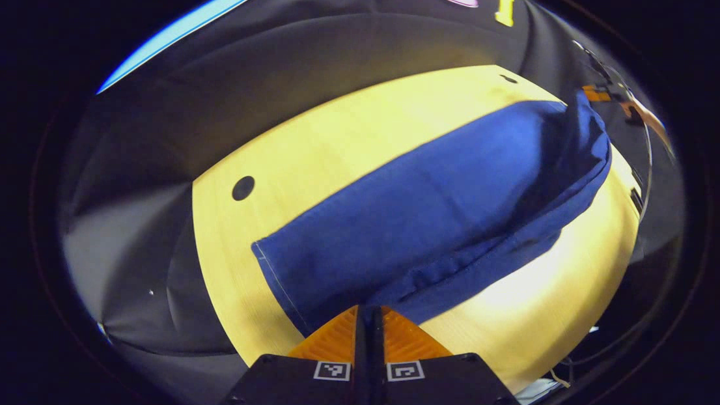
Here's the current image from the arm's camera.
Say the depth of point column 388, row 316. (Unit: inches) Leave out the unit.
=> 5
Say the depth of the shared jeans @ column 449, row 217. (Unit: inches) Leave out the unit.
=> 10
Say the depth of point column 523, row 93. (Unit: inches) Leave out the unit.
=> 17
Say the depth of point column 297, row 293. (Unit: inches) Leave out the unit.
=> 9
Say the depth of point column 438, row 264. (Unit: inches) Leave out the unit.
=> 9
